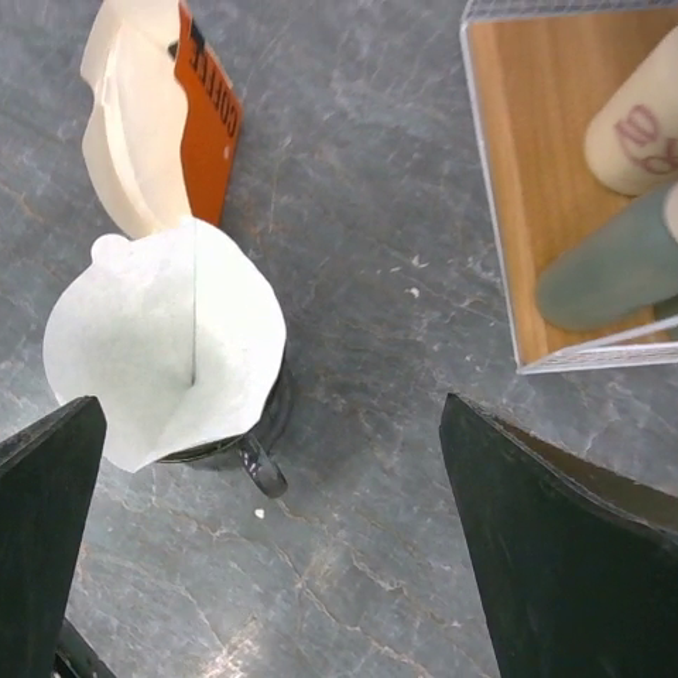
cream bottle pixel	(664,113)
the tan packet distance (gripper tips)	32 centimetres
